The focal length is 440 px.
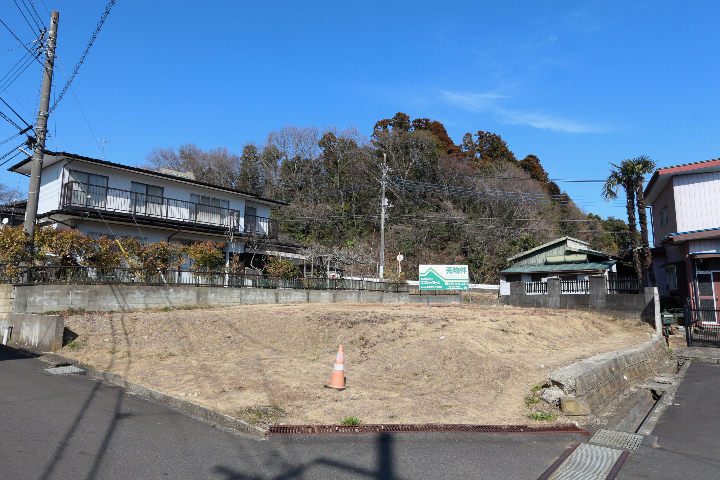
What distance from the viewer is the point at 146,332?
13391 mm

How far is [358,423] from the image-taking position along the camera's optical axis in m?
6.02

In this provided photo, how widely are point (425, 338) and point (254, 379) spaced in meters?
4.14

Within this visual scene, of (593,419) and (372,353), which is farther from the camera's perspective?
(372,353)

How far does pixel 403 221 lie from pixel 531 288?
22.2 m

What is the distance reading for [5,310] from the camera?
15.0 meters

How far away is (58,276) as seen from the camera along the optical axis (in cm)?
1505

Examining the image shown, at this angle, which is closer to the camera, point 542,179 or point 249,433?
point 249,433

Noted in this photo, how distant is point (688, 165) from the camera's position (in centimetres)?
1984

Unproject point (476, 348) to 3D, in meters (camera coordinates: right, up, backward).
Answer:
(2.58, -2.41, -9.87)

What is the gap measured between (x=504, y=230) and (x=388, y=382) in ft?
113

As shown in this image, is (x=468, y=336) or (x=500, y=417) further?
(x=468, y=336)

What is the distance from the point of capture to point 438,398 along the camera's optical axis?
753 centimetres

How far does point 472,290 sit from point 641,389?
2392 centimetres

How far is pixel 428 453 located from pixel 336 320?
8.55 meters

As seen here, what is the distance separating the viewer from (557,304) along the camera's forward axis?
2048 centimetres

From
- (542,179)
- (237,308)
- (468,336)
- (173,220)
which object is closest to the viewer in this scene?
(468,336)

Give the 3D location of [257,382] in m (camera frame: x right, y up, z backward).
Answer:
(-1.94, -2.69, -8.39)

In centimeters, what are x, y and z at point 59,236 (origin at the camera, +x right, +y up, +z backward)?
(-1077, 14, -1591)

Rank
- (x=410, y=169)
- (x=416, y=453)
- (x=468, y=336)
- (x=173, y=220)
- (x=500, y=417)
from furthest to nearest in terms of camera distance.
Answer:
1. (x=410, y=169)
2. (x=173, y=220)
3. (x=468, y=336)
4. (x=500, y=417)
5. (x=416, y=453)

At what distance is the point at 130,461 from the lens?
15.3 ft

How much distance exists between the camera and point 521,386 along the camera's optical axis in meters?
8.05

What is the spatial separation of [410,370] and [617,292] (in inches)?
545
